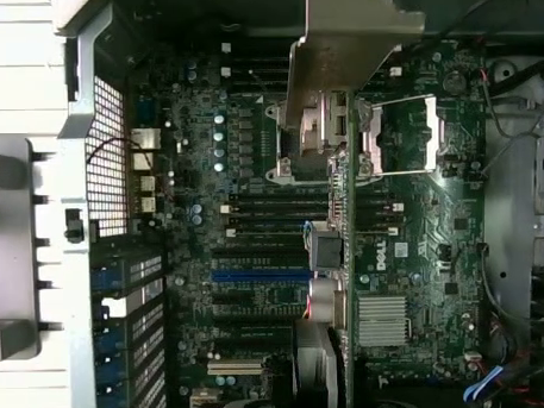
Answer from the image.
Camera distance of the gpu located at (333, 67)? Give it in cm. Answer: Approximately 11.9 centimeters.
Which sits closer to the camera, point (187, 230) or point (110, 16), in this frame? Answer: Point (110, 16), I think.
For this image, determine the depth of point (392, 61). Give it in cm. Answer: Depth: 40.4 centimeters.
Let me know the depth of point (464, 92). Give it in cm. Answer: 41.3 centimeters from the camera.
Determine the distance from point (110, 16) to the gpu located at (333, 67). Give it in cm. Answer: roughly 21.6 centimeters
